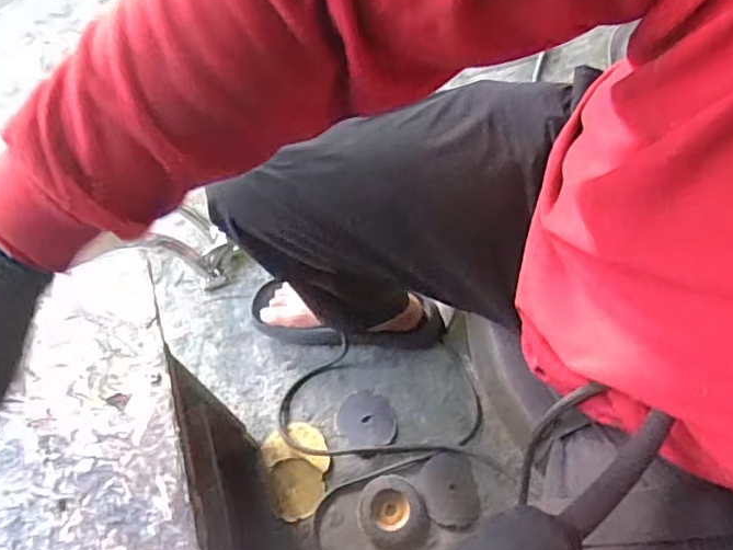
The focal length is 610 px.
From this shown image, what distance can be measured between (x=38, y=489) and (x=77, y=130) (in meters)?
0.332

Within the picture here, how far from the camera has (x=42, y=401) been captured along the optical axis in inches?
20.08

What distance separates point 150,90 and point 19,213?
3.38 inches

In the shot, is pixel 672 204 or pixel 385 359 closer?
pixel 672 204

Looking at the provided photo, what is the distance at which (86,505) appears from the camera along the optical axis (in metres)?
0.475

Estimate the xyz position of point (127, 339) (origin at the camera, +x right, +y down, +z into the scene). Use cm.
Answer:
(-20.9, 5.6, 53.3)

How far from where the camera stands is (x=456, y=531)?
0.851m

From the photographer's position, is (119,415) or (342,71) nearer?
(342,71)

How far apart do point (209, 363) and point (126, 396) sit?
47.4 centimetres

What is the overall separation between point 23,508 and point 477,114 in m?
0.480

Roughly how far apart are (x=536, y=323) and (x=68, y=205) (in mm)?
332

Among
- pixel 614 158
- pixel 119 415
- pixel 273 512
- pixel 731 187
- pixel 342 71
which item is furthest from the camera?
pixel 273 512

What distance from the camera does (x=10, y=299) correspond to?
30.2 cm

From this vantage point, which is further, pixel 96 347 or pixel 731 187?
pixel 96 347

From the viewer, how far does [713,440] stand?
1.040ft

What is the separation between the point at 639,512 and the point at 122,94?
0.380 metres

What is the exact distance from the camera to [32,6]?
1343mm

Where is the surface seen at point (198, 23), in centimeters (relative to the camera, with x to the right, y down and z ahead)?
(-7.5, -11.2, 27.3)

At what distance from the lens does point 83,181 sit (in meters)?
0.291

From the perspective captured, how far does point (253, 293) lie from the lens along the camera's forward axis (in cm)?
103.1

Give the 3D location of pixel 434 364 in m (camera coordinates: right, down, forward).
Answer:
(0.107, 0.140, 0.955)

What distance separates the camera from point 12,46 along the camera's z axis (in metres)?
1.294

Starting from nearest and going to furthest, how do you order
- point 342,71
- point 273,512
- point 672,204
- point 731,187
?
1. point 731,187
2. point 672,204
3. point 342,71
4. point 273,512
